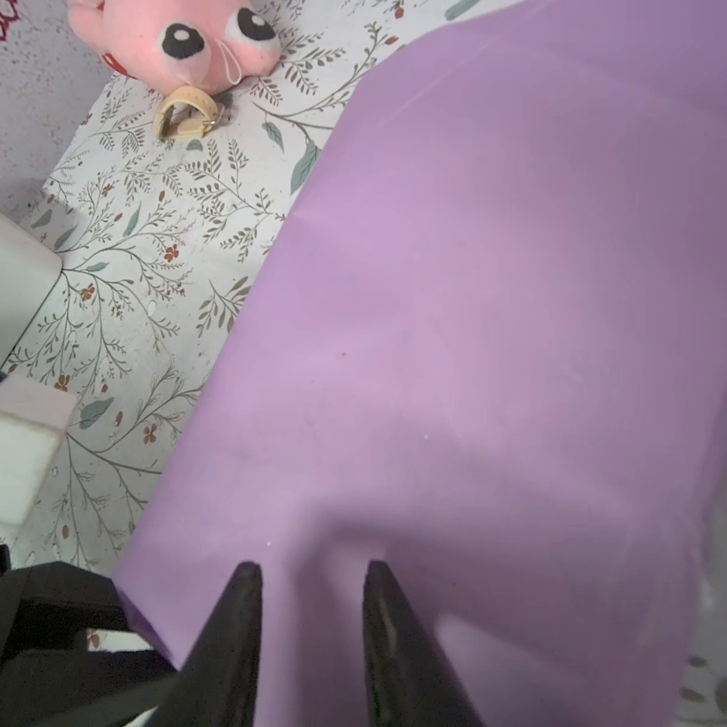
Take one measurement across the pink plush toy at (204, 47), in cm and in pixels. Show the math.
True size ≈ 15.3 cm
Edge pixels: (91, 47), (280, 47)
Size in the image = 280 - 91 = 189 px
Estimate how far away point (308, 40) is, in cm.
31.8
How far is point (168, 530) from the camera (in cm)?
12.6
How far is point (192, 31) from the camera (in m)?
0.28
